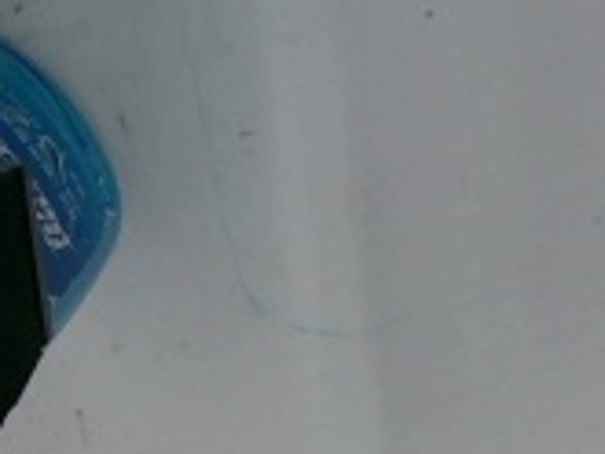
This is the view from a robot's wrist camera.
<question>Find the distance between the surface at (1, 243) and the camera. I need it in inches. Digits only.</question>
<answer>3.6</answer>
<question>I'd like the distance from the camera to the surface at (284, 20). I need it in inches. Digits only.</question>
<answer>9.9</answer>
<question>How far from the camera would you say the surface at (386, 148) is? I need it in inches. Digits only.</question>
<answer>10.4</answer>
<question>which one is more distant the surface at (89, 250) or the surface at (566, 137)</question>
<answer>surface at (566, 137)</answer>
